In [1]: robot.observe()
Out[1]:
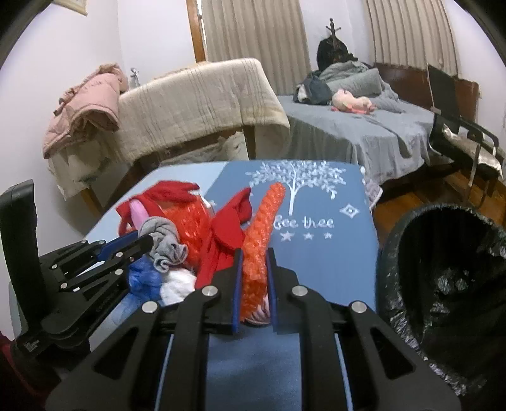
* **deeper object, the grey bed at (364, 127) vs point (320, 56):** point (320, 56)
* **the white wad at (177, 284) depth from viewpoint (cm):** 17.9
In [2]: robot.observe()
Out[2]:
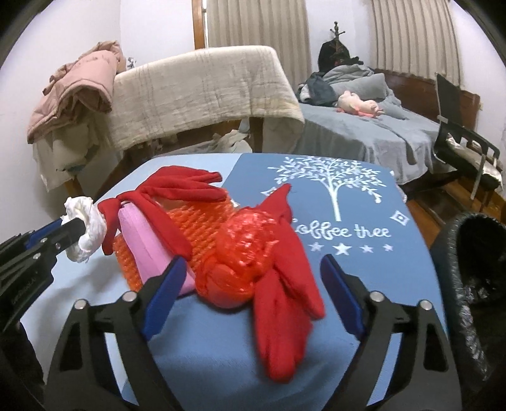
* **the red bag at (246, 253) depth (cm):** 13.0
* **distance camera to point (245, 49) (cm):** 48.5
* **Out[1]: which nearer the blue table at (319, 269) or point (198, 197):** blue table at (319, 269)
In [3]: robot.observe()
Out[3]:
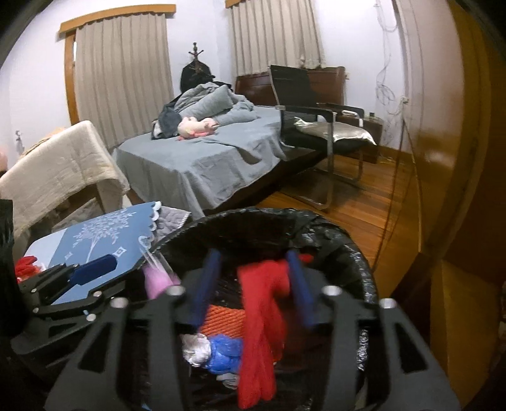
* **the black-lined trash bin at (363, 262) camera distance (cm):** 20.6
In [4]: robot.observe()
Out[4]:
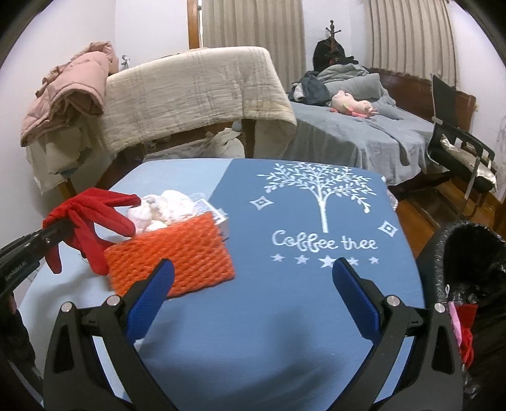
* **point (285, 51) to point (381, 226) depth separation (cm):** 179.3
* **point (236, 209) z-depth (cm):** 27.7
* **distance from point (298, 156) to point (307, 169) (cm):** 83.5
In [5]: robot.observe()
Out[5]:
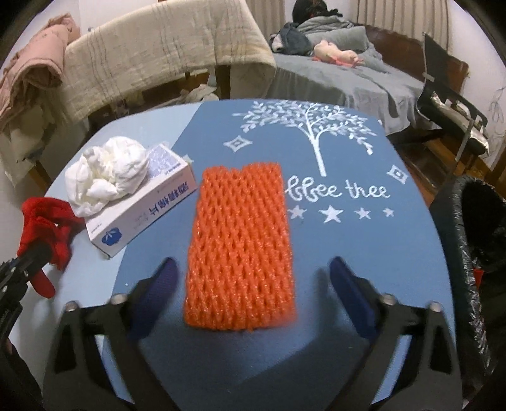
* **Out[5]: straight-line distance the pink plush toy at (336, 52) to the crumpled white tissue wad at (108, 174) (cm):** 122.9
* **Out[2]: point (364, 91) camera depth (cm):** 116.4
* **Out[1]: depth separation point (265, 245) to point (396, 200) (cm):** 87.1
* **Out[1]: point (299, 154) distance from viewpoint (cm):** 122.1
